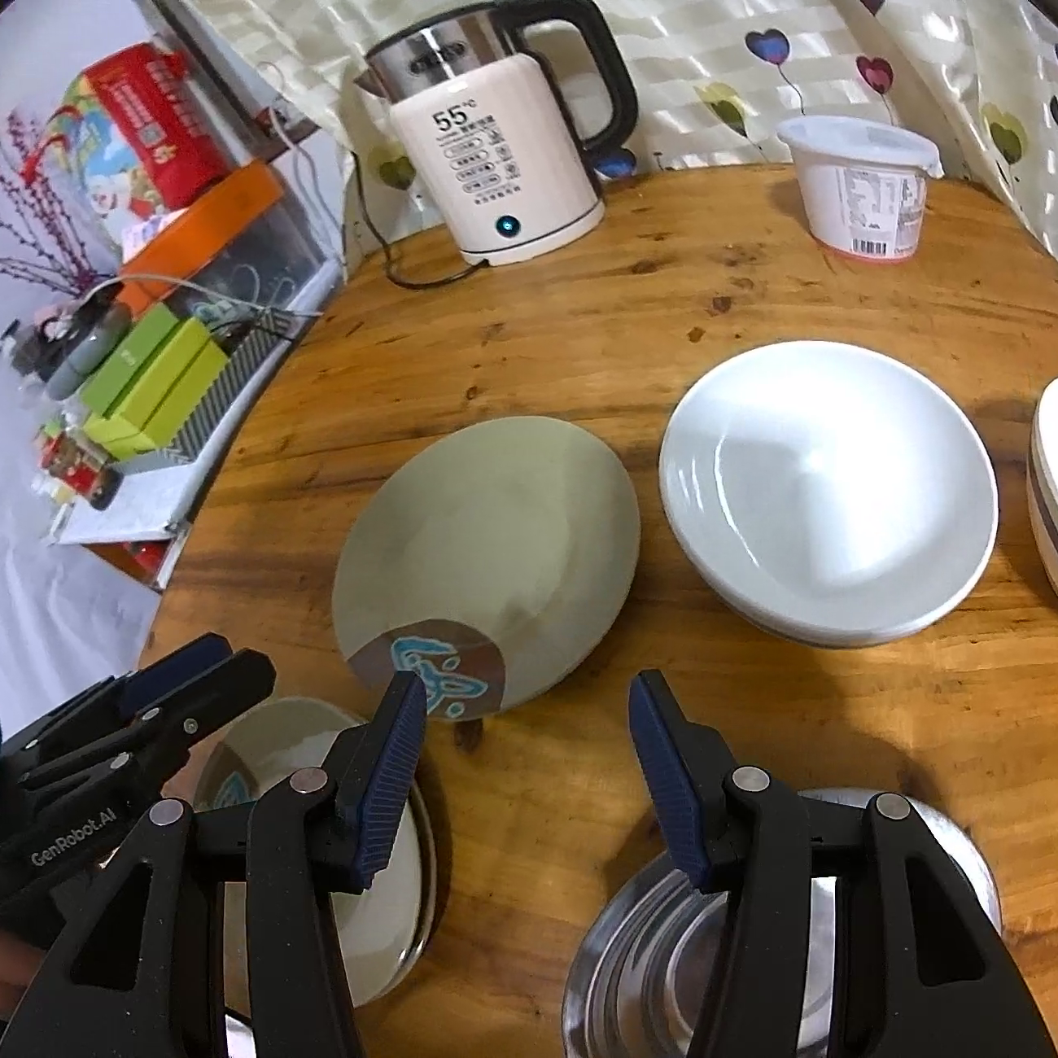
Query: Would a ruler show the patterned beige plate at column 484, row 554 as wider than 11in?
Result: no
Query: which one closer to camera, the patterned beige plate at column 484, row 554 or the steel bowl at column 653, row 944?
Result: the steel bowl
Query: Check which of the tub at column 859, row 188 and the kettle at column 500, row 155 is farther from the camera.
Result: the kettle
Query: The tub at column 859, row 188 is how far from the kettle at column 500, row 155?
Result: 261mm
